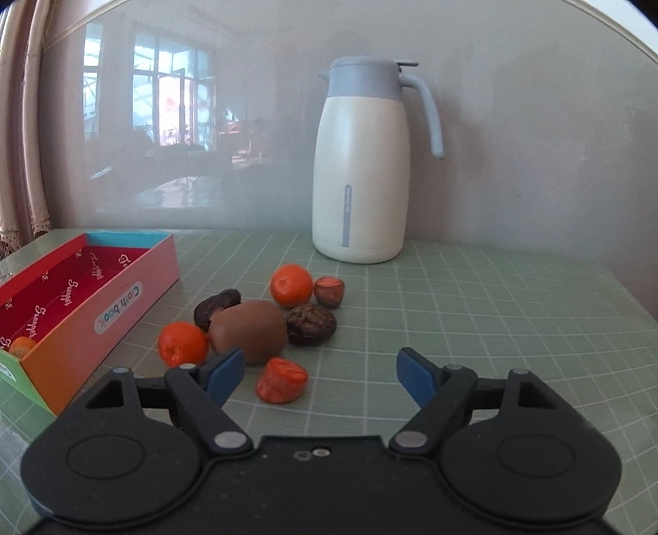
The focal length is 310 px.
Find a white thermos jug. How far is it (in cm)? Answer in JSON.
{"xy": [362, 173], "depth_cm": 33.1}
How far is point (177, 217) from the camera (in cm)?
53.4
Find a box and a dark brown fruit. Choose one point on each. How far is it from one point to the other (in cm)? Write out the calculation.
Box: at (78, 288), depth ~ 29.9 cm
Dark brown fruit: at (311, 324), depth ~ 23.6 cm
Gap in the image plane ~ 30.2 cm
Depth gap = 29.9 - 23.6 = 6.3 cm
Total distance = sqrt(gap in the image plane**2 + depth gap**2) = sqrt(30.2**2 + 6.3**2) = 30.9 cm
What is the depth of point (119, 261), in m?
0.338
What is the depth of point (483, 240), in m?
0.469
